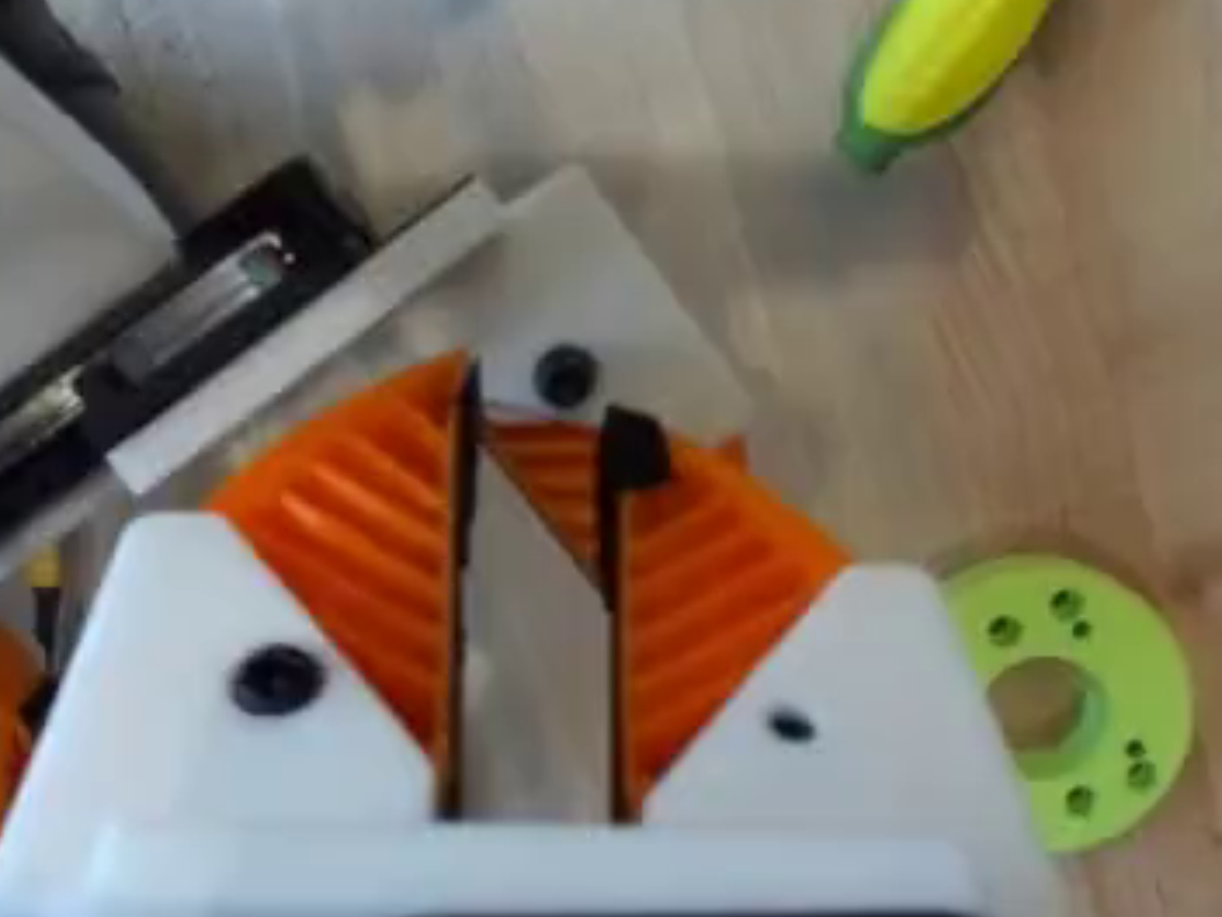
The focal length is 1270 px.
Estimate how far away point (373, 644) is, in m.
0.144
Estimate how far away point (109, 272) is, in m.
0.180
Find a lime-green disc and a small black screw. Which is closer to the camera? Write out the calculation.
Lime-green disc: at (1039, 606), depth ≈ 36.6 cm
Small black screw: at (282, 675), depth ≈ 13.8 cm
Depths: 13.8 < 36.6
Answer: small black screw
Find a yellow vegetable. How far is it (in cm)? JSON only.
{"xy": [963, 19], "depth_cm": 33.4}
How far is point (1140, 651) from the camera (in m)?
0.366
